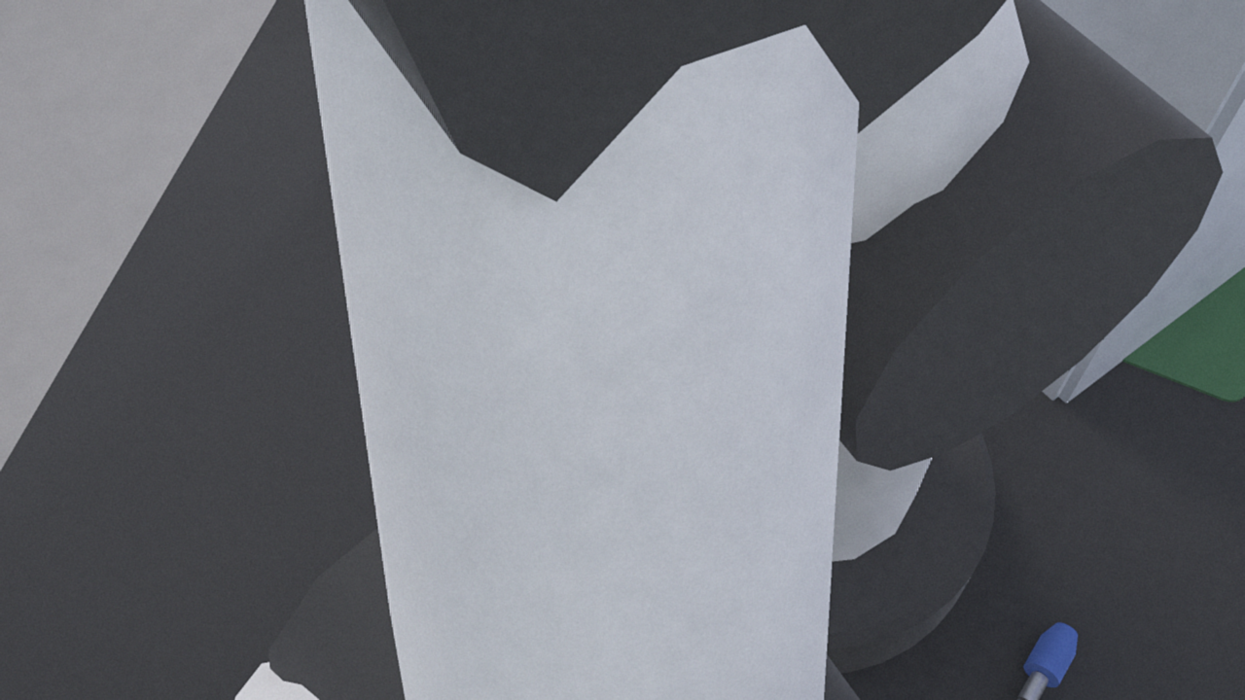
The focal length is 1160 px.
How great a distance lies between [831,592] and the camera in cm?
40.4

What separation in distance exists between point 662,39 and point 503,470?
0.213 ft

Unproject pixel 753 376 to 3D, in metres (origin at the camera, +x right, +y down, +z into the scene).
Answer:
(0.018, 0.004, 0.164)

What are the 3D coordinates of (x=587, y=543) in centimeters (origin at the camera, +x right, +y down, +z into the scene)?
(-0.5, 2.8, 16.8)

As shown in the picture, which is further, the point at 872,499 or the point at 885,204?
the point at 872,499

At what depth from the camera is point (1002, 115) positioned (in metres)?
0.237

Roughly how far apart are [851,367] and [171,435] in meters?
0.329

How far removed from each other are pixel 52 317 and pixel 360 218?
134.8 centimetres

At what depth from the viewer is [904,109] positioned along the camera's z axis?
207 mm

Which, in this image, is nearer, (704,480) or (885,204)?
(704,480)

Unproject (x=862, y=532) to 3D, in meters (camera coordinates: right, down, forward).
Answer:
(0.081, 0.062, 0.393)

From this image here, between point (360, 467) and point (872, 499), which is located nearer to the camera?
point (872, 499)

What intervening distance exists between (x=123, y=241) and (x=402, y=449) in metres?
1.380

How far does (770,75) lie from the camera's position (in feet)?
0.481

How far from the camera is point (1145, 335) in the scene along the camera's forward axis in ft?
1.625

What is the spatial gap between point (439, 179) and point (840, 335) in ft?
0.223

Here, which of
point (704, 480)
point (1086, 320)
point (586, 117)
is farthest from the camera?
point (1086, 320)

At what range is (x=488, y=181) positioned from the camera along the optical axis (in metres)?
0.146

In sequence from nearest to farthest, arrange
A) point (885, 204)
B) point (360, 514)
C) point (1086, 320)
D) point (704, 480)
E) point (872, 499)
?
point (704, 480), point (885, 204), point (1086, 320), point (872, 499), point (360, 514)

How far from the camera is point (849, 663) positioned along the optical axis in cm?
41.2

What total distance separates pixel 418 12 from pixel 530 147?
2.6cm

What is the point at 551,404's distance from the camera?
158 mm

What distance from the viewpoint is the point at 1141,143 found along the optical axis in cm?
23.5
